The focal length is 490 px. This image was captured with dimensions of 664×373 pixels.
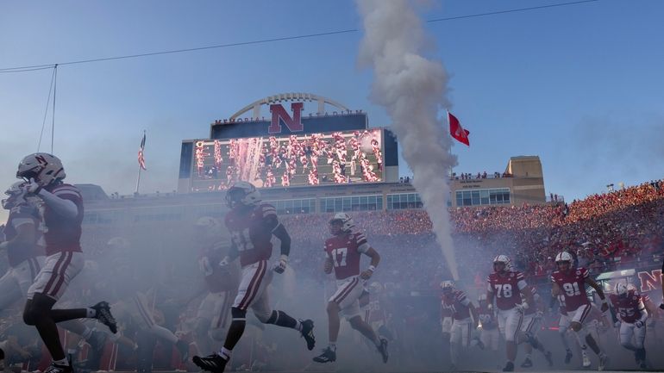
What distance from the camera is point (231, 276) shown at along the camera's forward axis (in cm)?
963

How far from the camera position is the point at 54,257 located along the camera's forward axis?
254 inches

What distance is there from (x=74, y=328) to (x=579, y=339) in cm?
870

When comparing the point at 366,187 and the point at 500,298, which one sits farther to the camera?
the point at 366,187

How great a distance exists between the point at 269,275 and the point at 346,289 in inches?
60.9

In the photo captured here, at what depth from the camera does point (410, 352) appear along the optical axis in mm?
11828

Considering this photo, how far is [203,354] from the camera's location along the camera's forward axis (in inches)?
392

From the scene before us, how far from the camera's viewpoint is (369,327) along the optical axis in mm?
8578

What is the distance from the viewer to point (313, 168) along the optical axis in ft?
153

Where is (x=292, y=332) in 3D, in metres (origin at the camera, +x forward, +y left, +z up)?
(10.46, 0.83, -3.11)

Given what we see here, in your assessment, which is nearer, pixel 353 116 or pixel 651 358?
pixel 651 358

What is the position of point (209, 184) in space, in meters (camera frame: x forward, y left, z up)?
(47.41, 11.72, 0.17)

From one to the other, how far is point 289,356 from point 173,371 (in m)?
2.28

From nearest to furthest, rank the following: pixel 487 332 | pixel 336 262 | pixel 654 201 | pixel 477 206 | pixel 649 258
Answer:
pixel 336 262
pixel 487 332
pixel 649 258
pixel 654 201
pixel 477 206

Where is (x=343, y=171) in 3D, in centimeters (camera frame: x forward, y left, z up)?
(4606, -109, 137)

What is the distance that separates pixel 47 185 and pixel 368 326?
5473 mm

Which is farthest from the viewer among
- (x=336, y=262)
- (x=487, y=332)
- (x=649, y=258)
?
(x=649, y=258)

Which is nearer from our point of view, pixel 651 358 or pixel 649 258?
pixel 651 358

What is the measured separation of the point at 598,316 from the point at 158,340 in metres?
9.23

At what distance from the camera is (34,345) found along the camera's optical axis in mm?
10047

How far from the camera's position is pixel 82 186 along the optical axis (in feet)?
187

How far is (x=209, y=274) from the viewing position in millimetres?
9656

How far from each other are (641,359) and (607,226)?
21415 mm
